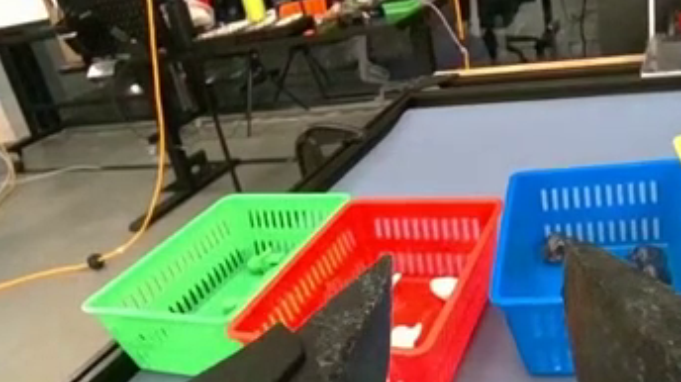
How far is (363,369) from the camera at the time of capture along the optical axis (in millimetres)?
75

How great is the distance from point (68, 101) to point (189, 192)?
1.74m

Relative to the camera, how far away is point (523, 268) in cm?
38.2

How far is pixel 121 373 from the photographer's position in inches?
15.95

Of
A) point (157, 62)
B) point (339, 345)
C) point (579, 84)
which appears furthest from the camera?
point (157, 62)

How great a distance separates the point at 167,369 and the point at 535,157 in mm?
365

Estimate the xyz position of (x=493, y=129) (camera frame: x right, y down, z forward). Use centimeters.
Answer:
(16.5, -6.5, 66.9)

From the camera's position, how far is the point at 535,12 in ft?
10.88

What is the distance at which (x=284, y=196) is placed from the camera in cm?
48.3

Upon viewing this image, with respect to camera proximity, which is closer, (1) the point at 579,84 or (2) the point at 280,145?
(1) the point at 579,84

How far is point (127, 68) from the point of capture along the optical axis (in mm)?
2379

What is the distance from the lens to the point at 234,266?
503 mm

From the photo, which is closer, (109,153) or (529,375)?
(529,375)

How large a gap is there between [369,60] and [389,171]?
98.28 inches

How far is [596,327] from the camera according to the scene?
0.09 m

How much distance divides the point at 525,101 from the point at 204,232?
418mm

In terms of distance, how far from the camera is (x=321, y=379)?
0.06m

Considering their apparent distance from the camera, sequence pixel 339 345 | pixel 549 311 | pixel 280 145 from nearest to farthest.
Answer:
pixel 339 345 < pixel 549 311 < pixel 280 145

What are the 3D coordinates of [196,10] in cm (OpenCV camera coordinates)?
(-53.3, -68.2, 246.5)

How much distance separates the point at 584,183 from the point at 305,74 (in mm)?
3434

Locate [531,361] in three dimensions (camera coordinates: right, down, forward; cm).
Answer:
(9.8, 8.7, 32.1)

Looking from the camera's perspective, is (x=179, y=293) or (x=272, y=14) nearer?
(x=179, y=293)

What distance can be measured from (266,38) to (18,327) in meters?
1.27
